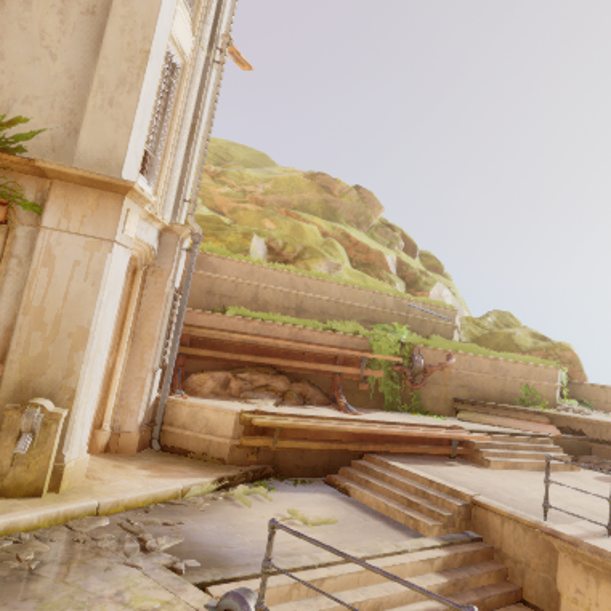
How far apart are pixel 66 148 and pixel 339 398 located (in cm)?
841

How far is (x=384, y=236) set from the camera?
2877cm

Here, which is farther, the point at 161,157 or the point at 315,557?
the point at 161,157

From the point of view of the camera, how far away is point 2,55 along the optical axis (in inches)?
318

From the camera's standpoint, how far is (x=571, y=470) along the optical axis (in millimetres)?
12382

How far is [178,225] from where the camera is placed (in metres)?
10.8

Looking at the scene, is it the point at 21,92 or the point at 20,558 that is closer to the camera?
the point at 20,558

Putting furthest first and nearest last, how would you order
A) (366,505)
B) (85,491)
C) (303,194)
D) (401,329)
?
(303,194) → (401,329) → (366,505) → (85,491)

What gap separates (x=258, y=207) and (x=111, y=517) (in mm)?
18846

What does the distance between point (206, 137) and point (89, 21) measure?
3340 mm

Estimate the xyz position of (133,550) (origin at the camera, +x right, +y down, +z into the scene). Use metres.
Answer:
(-1.94, 2.84, 6.57)

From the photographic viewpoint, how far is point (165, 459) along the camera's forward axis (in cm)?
1044

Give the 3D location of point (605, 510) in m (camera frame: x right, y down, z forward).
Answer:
(5.43, 3.69, 8.84)

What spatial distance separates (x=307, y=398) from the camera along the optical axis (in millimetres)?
13426

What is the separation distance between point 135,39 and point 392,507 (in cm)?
887

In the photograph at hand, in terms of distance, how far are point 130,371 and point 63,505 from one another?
3603 mm

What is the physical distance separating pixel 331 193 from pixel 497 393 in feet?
53.6

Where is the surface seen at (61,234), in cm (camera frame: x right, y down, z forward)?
(-346, -106, 797)

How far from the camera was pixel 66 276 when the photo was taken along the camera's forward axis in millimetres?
7982

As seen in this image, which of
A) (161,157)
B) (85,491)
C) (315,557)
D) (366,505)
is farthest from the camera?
(161,157)

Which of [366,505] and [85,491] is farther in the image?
[366,505]

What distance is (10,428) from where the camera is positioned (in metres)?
7.54

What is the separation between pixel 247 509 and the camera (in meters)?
8.69
